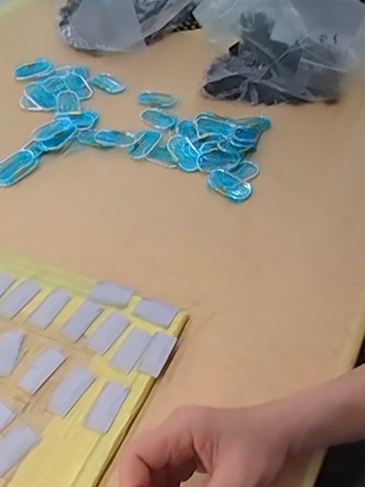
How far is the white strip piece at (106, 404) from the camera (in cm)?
41.5
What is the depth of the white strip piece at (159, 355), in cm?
44.3
